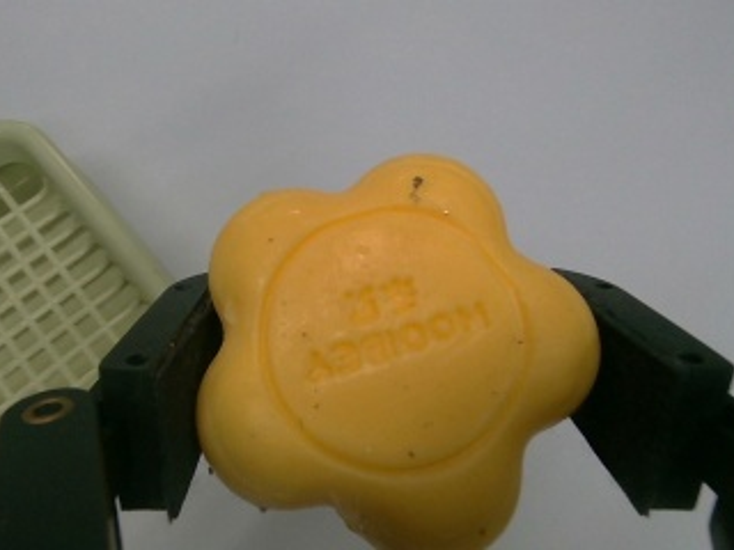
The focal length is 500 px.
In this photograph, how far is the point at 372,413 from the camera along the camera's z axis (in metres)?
0.063

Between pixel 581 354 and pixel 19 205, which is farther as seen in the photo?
pixel 19 205

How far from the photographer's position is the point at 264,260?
0.068 meters

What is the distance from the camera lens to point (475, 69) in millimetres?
229

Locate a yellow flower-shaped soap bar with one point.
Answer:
(397, 354)

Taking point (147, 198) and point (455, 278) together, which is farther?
point (147, 198)

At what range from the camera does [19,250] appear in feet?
0.535

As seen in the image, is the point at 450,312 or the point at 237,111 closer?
the point at 450,312

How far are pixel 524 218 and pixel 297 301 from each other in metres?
0.156

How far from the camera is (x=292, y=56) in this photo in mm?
224

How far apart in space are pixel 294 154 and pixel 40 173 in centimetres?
9.4

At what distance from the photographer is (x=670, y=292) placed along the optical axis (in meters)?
0.195

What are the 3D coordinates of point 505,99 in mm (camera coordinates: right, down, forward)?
(61, -77, 224)

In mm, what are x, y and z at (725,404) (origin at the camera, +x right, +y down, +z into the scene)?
(47, 17, 69)

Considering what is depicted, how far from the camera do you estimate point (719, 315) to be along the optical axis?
194mm

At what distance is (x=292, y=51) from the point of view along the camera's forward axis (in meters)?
0.225

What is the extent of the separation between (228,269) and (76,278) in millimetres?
120

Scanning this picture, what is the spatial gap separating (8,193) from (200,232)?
69mm
